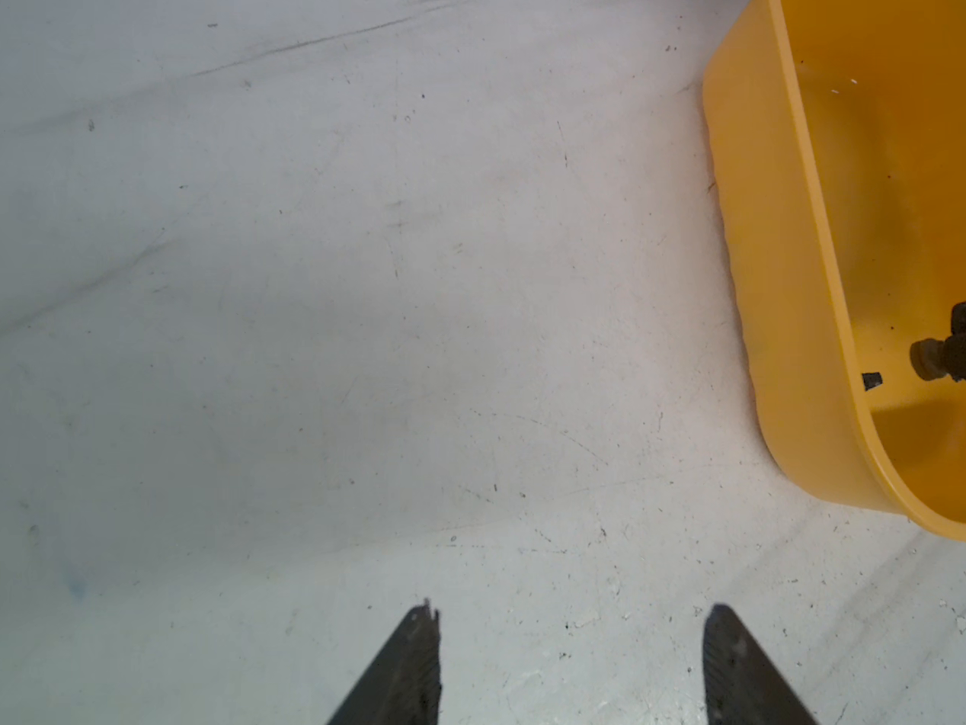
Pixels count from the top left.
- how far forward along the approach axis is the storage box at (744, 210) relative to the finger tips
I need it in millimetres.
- 158 mm
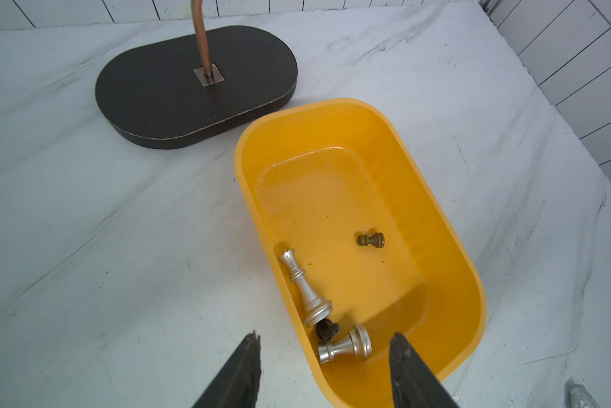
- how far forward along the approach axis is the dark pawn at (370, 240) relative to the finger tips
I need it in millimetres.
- 151 mm
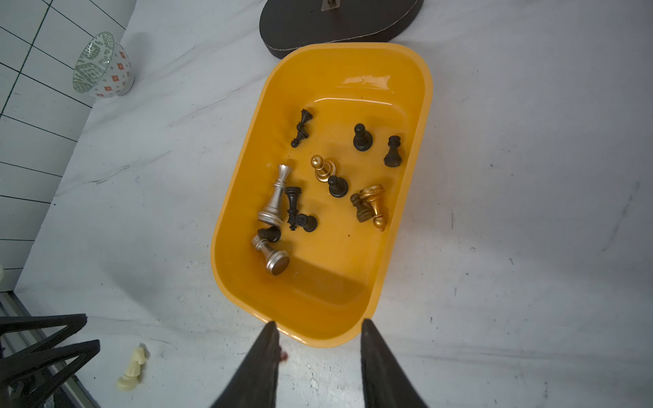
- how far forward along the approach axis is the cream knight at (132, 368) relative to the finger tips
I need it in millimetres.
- 111 mm
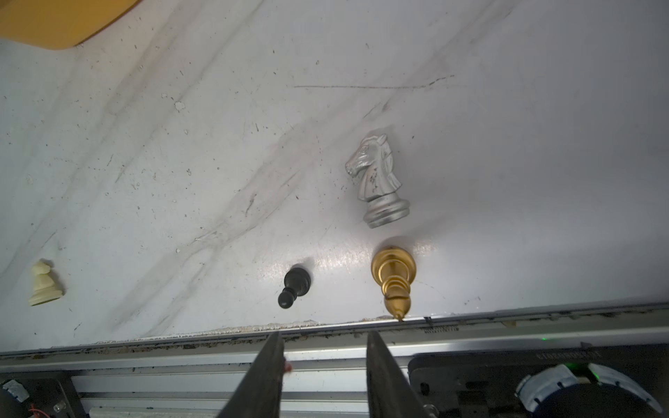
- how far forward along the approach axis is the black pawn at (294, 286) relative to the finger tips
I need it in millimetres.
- 69 mm
